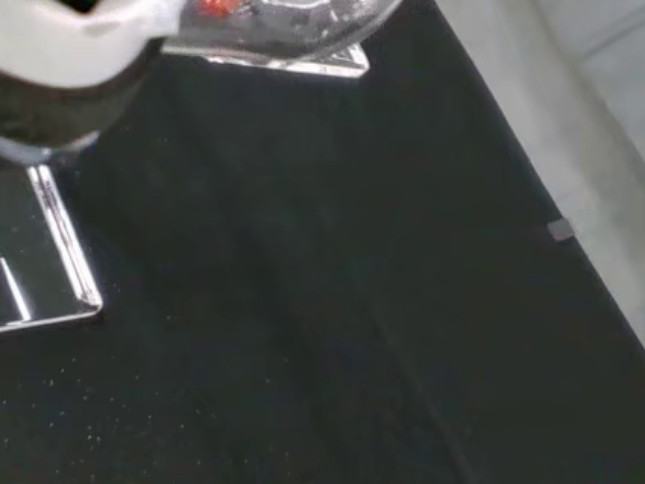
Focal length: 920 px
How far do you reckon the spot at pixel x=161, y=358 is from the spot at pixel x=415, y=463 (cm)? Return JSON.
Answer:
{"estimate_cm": 16.3}
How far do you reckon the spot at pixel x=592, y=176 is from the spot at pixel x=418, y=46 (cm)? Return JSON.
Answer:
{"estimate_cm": 36.8}
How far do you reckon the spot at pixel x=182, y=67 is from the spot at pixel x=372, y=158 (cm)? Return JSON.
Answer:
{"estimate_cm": 15.4}
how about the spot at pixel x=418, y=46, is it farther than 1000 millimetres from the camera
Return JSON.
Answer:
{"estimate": false}
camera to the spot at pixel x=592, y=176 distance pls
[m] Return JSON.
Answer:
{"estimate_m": 1.040}
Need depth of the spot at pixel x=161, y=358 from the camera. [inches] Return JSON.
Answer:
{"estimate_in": 16.5}
